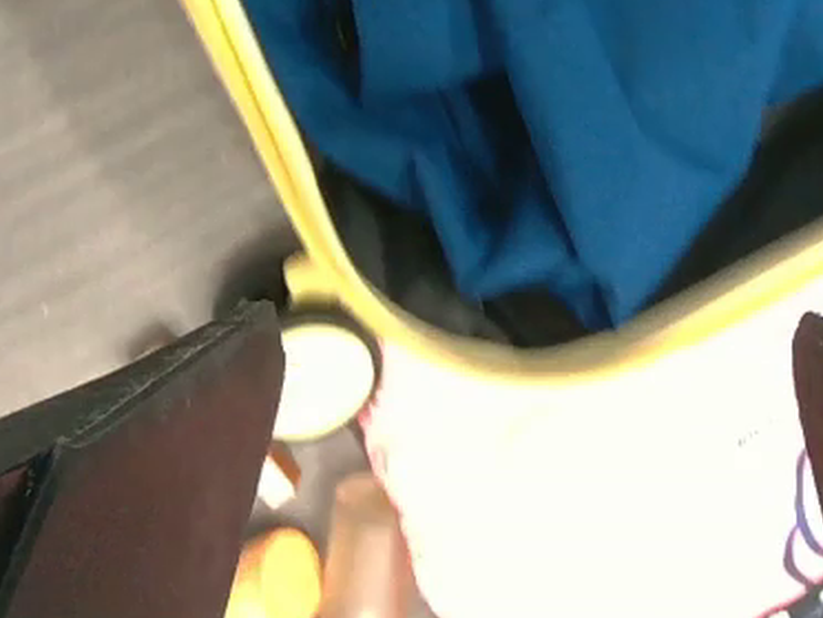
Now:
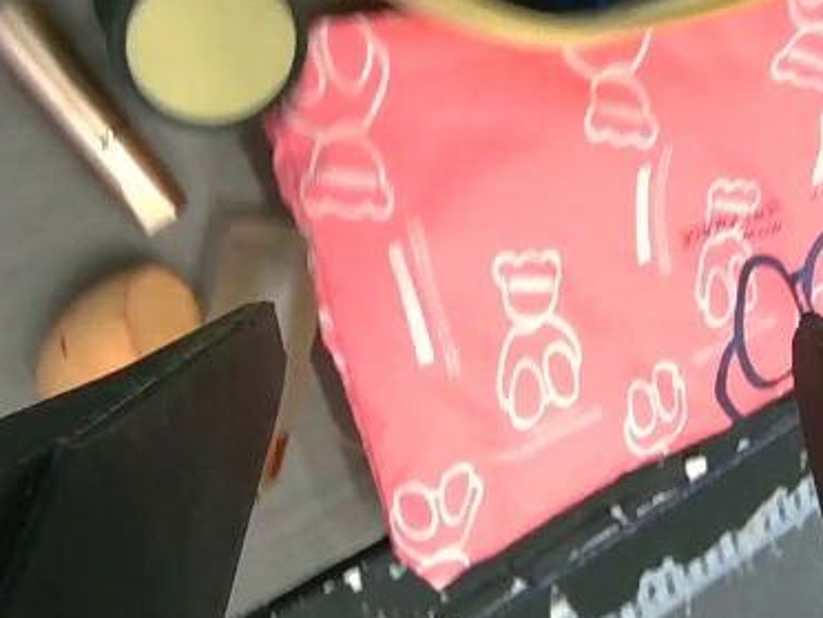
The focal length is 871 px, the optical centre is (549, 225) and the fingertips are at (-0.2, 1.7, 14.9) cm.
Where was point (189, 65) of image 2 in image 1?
[296, 405]
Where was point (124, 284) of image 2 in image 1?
[259, 551]
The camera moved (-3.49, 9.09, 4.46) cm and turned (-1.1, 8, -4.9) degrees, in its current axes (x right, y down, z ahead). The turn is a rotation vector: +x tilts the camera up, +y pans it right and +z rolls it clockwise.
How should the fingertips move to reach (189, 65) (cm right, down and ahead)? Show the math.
Same point in image 1: (296, 405)
Lens distortion: small
Without the rotation = (296, 405) rotated by (1.1, -8, 4.9) degrees = (144, 368)
Disparity in y = 368 - 65 = 303 px
Pixels from centre = 368 - 225 = 143 px
Depth = (focal length × move down - pixels from centre × move ahead) / disparity = (871 × 9.09 - 143 × 4.46) / 303 = (7917.39 - 637.78) / 303 = 7279.61 / 303 = 24.0 cm
Right of the camera = (x - centre x) × depth / focal length = (189 - 549) × 24.0 / 871 = -9.9 cm
Down from the camera = (y - centre y) × depth / focal length = (65 - 225) × 24.0 / 871 = -4.4 cm
From the fingertips = (right, down, depth) - fingertips = (-9.9, -4.4, 24.0) - (-0.2, 1.7, 14.9) = (-9.7, -6.1, 9.1) cm
Between the fingers? no
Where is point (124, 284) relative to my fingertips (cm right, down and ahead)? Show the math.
Same point in image 1: (259, 551)
Lens distortion: small
Without the rotation = (259, 551) rotated by (1.1, -8, 4.9) degrees = (91, 519)
Disparity in y = 519 - 284 = 235 px
Pixels from centre = 519 - 225 = 294 px
Depth = (focal length × move down - pixels from centre × move ahead) / disparity = (871 × 9.09 - 294 × 4.46) / 235 = (7917.39 - 1311.24) / 235 = 6606.15 / 235 = 28.1 cm
Right of the camera = (x - centre x) × depth / focal length = (124 - 549) × 28.1 / 871 = -13.7 cm
Down from the camera = (y - centre y) × depth / focal length = (284 - 225) × 28.1 / 871 = 1.9 cm
From the fingertips = (right, down, depth) - fingertips = (-13.7, 1.9, 28.1) - (-0.2, 1.7, 14.9) = (-13.5, 0.2, 13.2) cm
Between the fingers? no
